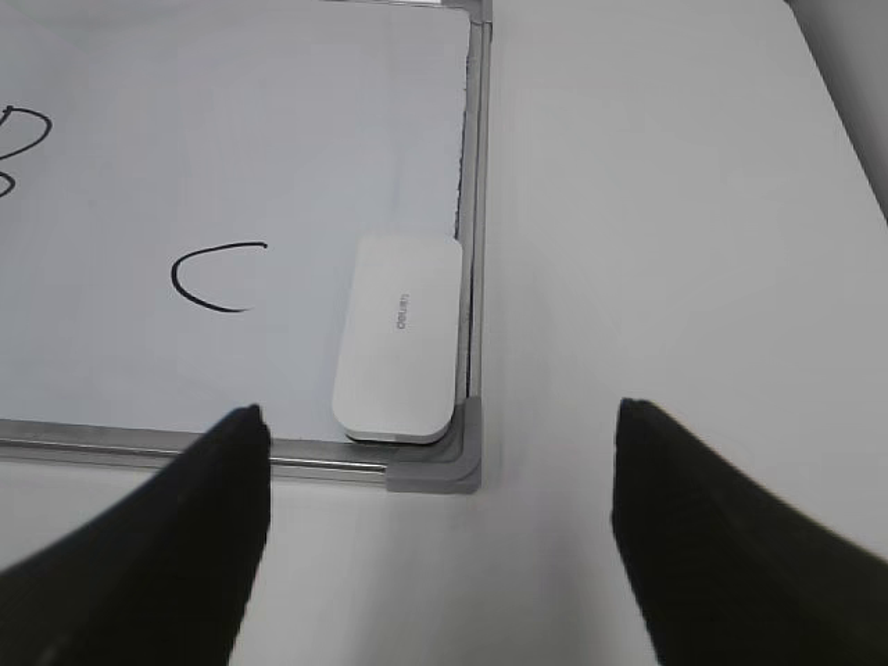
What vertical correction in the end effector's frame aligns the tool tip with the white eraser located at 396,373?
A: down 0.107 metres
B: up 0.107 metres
A: down 0.107 metres

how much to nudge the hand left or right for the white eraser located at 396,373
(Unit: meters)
Left 0.020 metres.

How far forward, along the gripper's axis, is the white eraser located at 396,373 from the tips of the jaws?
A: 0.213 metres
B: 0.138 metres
A: 0.213 metres

